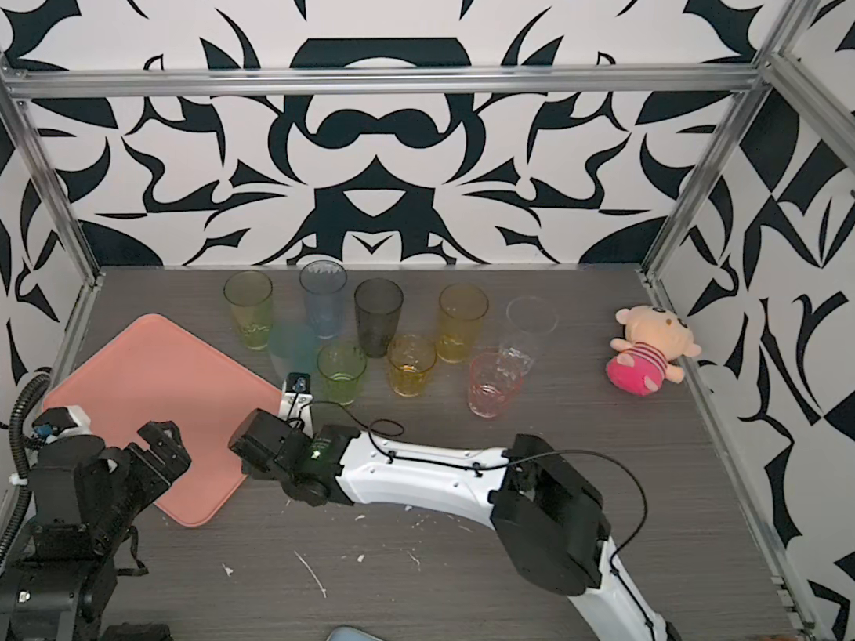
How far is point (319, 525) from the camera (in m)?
0.893
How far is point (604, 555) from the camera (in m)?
0.564
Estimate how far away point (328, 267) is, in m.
1.069
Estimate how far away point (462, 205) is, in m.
1.176
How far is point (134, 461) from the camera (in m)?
0.632
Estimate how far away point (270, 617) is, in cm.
81.6
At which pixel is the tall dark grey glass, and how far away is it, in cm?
(378, 302), 102.2 cm
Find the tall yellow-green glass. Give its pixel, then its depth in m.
(248, 292), 1.015 m
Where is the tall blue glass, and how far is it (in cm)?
(323, 281), 106.6 cm
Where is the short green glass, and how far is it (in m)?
(338, 364), 1.051 m
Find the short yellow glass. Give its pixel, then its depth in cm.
(409, 356), 104.9 cm
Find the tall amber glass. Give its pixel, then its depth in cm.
(462, 305), 100.5 cm
